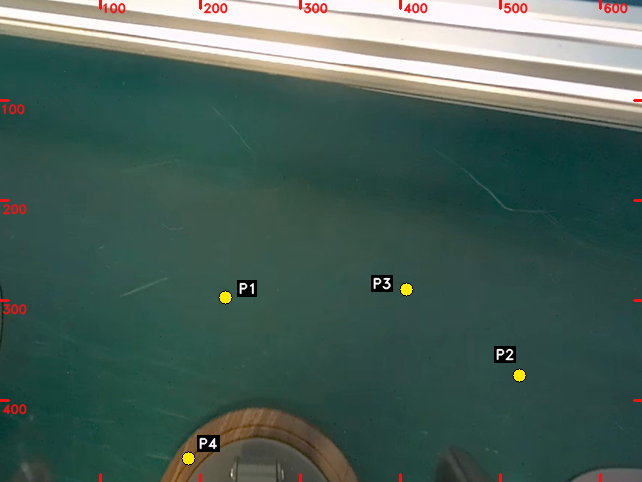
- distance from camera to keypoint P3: 10.2 inches
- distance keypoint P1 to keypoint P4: 2.8 inches
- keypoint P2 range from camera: 9.8 inches
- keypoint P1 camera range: 9.8 inches
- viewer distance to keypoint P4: 8.8 inches
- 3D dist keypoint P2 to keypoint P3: 2.3 inches
